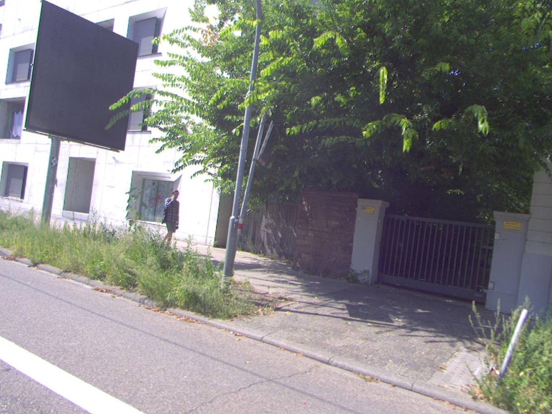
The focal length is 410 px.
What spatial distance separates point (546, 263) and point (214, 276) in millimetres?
6575

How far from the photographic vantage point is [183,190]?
16535 millimetres

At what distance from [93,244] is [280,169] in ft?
17.8

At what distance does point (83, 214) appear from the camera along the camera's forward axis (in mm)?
20740

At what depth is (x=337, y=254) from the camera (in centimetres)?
1027

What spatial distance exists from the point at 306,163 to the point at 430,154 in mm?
2773

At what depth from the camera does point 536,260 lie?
762 centimetres

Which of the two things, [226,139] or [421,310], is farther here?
[226,139]

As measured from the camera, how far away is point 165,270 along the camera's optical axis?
26.3 feet

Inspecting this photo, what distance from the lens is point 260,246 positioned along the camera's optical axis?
582 inches

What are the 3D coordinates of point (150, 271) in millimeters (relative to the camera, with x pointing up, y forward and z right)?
(-997, 6677, -1986)

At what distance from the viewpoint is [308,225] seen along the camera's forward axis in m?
10.9

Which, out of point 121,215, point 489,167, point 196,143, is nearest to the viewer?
point 489,167

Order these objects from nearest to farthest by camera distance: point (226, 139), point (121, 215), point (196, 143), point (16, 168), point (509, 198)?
point (226, 139) < point (196, 143) < point (121, 215) < point (509, 198) < point (16, 168)

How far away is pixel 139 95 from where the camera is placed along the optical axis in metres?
8.64

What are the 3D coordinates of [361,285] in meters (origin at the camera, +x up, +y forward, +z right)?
(-1.83, 9.63, 2.09)

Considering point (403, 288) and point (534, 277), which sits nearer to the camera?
point (534, 277)

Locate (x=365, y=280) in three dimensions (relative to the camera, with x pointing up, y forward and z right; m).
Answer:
(-1.73, 9.72, 2.19)

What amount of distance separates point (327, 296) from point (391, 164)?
9.46ft

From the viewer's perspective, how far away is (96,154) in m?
20.5

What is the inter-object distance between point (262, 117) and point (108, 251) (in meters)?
4.12

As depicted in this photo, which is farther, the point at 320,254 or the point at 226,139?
the point at 320,254

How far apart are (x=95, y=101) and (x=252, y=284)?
274 inches
